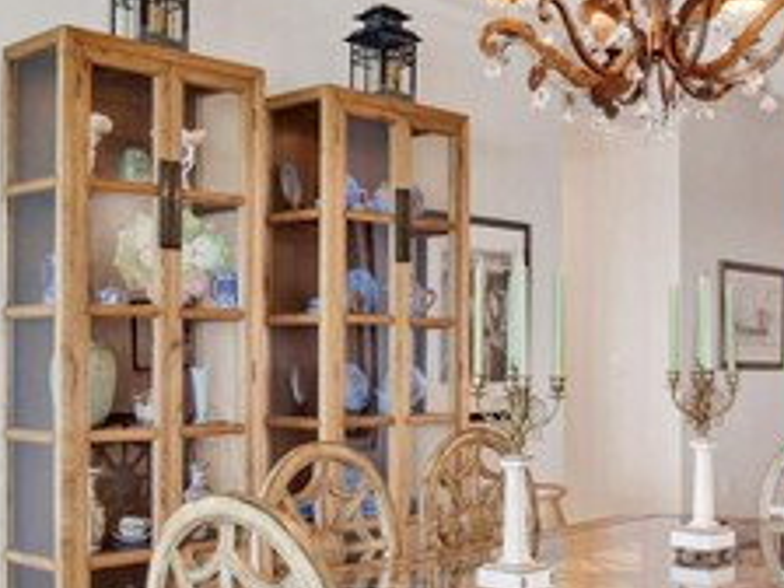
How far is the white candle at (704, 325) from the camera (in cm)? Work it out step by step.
Edge pixels: (705, 272), (705, 367)
Actual size ≈ 21.1 cm
Apparent size = 367 - 272 = 95 px
Focal length ≈ 1220 px
Depth = focal length × actual size / apparent size = 1220 × 21.1 / 95 = 271.0 cm
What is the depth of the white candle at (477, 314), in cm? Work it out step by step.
Edge pixels: (478, 257), (475, 387)
Actual size ≈ 25.9 cm
Apparent size = √((478 - 475)² + (387 - 257)²) = 130 px
Depth = focal length × actual size / apparent size = 1220 × 25.9 / 130 = 243.1 cm
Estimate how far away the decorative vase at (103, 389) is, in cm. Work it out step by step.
Edge pixels: (100, 342), (100, 425)
Actual size ≈ 24.6 cm
Apparent size = 425 - 342 = 83 px
Depth = focal length × actual size / apparent size = 1220 × 24.6 / 83 = 361.6 cm
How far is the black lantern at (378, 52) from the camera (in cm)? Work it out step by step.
Edge pixels: (382, 3), (382, 96)
Actual size ≈ 34.1 cm
Apparent size = 96 - 3 = 93 px
Depth = focal length × actual size / apparent size = 1220 × 34.1 / 93 = 447.3 cm
